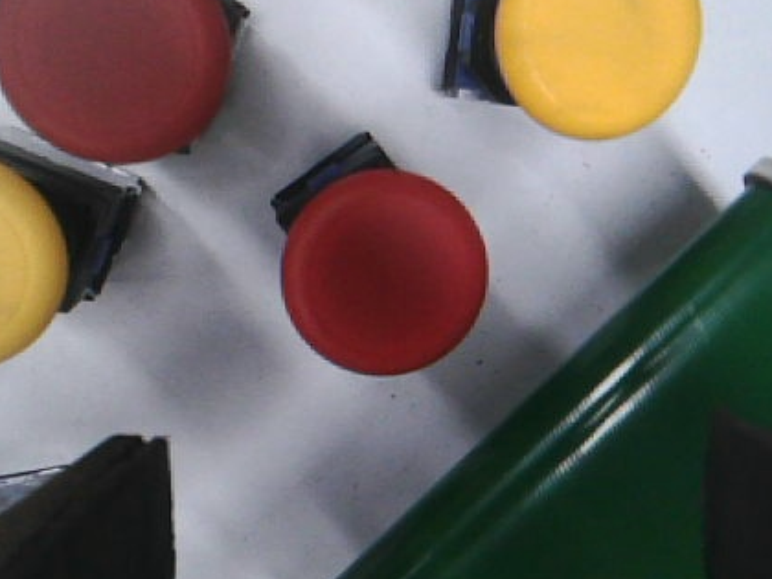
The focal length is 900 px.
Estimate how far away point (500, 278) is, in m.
0.24
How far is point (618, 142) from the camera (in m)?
0.24
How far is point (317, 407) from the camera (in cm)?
24.4
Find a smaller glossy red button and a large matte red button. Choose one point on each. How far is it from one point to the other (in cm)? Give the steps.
Smaller glossy red button: pixel (385, 272), depth ~ 16.5 cm
Large matte red button: pixel (113, 43), depth ~ 15.0 cm
Offset across the image ~ 5.8 cm
Depth offset = 16.5 - 15.0 = 1.5 cm
Distance = sqrt(offset across the image**2 + depth offset**2) = sqrt(5.8**2 + 1.5**2) = 6.0 cm
